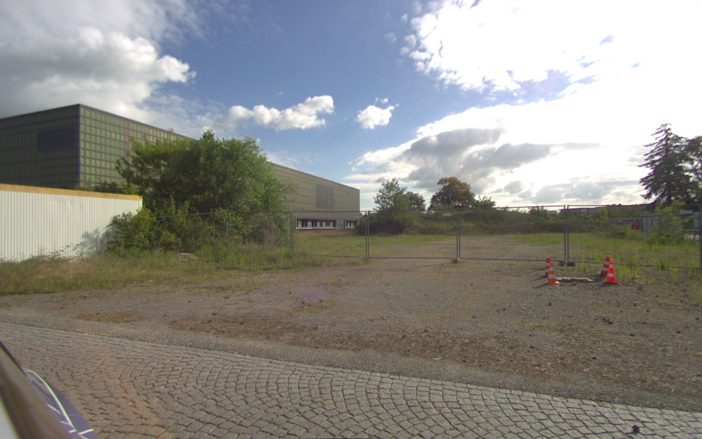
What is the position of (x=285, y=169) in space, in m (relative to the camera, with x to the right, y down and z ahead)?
(-9.16, -7.27, 55.52)

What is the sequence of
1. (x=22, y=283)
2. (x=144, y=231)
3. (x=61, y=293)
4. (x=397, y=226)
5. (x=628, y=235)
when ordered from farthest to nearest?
(x=397, y=226)
(x=628, y=235)
(x=144, y=231)
(x=22, y=283)
(x=61, y=293)

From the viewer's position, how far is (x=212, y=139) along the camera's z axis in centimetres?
2020

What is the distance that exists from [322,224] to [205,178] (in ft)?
160

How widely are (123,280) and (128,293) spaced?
1.73m

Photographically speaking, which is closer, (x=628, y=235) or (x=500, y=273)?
(x=500, y=273)

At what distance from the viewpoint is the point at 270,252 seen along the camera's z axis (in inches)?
590

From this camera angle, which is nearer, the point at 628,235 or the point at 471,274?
the point at 471,274

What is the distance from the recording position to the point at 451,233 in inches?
2074

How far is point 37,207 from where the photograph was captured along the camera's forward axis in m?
11.9

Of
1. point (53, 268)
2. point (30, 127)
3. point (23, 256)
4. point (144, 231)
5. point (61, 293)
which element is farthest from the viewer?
point (30, 127)

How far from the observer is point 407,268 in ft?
39.1

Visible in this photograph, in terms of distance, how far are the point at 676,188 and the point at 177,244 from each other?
90.9 metres

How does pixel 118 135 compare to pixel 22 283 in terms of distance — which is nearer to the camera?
pixel 22 283

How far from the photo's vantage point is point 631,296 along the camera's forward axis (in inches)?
275

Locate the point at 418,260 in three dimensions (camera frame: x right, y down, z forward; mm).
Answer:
(2901, 1631, 14461)

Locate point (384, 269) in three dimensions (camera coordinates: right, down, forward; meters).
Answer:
(1.30, 1.63, 11.99)

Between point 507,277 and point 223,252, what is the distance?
10.5 meters

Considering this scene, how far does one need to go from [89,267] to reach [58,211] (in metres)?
3.50

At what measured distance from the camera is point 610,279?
861 cm

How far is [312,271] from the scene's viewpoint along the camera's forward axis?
11612 millimetres

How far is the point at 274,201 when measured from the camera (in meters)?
21.2

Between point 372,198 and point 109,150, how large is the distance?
111 feet
